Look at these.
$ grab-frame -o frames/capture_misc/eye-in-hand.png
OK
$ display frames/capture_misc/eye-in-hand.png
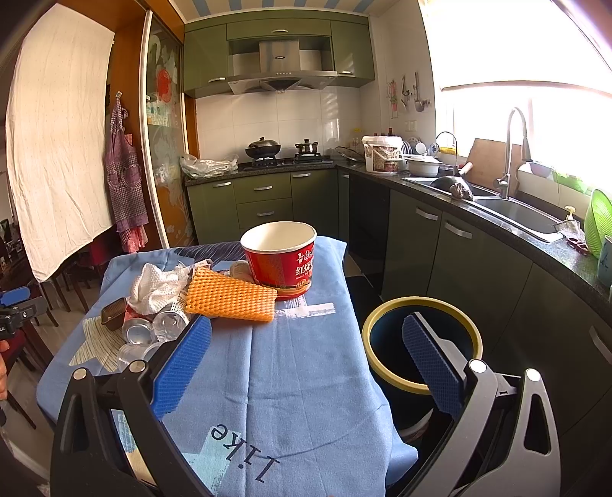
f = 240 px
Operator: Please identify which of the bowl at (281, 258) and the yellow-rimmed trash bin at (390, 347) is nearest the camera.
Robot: the bowl
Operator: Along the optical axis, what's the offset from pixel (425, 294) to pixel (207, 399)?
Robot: approximately -0.663 metres
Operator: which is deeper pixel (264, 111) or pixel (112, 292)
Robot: pixel (264, 111)
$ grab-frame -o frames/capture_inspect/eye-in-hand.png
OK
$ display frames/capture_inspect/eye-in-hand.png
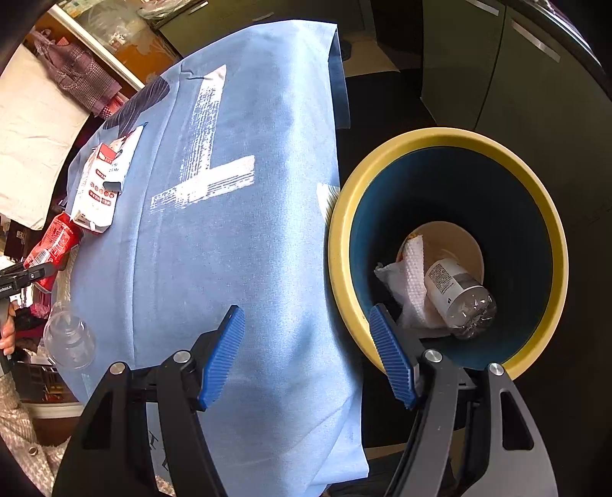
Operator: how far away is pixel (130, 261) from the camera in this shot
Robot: approximately 0.186 metres
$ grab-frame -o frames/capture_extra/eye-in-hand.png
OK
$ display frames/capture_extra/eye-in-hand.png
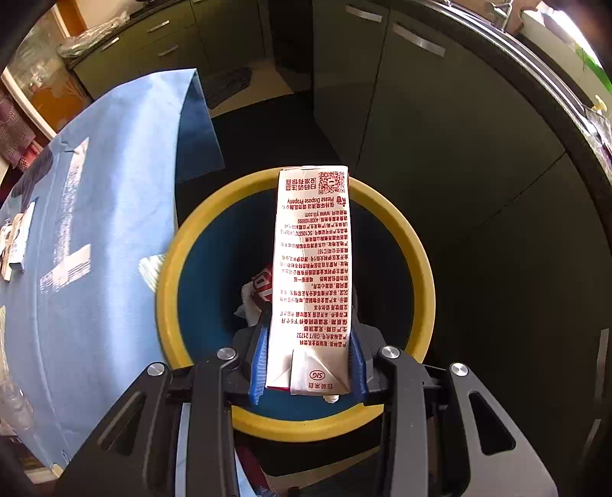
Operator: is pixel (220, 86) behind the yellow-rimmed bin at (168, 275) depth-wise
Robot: yes
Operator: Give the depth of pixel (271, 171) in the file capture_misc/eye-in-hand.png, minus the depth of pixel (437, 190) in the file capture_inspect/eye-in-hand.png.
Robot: 1.580 metres
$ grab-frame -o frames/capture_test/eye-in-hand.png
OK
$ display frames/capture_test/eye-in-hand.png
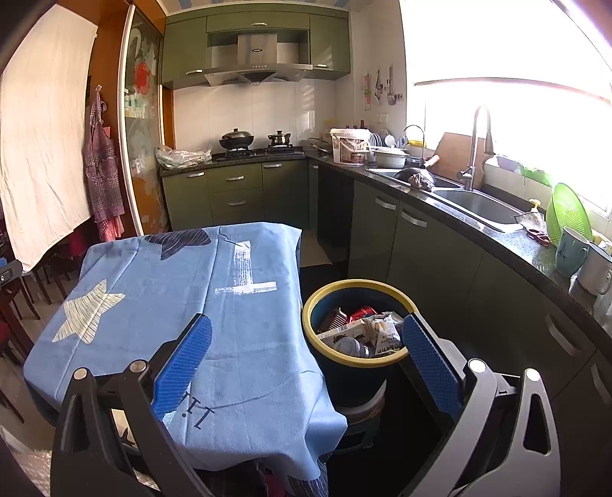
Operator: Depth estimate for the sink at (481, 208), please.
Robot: approximately 0.810 metres
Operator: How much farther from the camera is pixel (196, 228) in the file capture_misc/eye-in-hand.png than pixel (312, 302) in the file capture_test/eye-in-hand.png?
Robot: 1.442 metres
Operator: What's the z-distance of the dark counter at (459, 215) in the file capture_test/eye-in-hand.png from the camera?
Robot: approximately 0.556 metres
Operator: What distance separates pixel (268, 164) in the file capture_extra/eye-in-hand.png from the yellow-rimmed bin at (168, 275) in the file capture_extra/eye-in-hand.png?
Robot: approximately 0.895 metres
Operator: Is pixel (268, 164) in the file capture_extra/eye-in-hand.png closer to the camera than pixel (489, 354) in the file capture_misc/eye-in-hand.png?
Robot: no
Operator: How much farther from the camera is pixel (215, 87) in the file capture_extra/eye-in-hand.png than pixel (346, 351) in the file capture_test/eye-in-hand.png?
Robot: 0.880 metres
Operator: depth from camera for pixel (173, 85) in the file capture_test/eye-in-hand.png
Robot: approximately 1.558 metres
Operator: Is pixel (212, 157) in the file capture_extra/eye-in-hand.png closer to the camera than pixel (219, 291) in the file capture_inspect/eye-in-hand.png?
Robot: no
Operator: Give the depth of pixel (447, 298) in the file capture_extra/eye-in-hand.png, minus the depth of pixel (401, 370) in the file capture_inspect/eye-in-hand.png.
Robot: 0.447 metres
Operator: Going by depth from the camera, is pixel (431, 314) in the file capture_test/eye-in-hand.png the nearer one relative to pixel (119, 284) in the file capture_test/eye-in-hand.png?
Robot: no
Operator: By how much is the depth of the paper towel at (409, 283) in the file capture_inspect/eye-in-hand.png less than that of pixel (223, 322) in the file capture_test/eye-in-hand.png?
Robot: 0.113 metres
